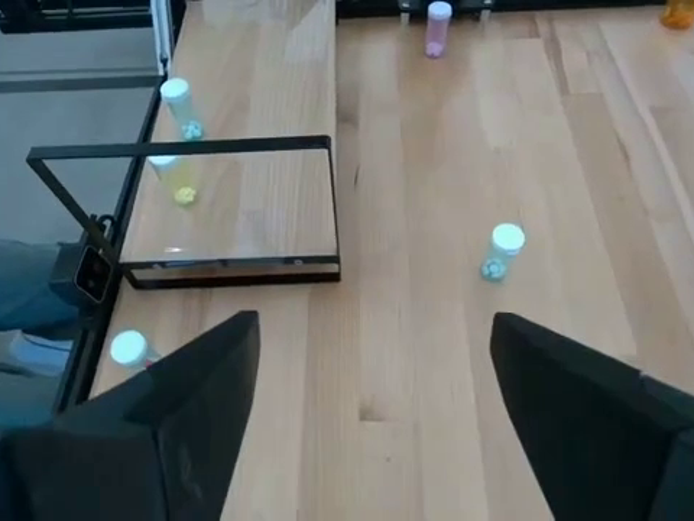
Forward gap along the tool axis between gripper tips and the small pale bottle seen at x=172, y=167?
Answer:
~12.3 inches
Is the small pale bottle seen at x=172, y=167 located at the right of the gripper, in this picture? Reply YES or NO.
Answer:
NO
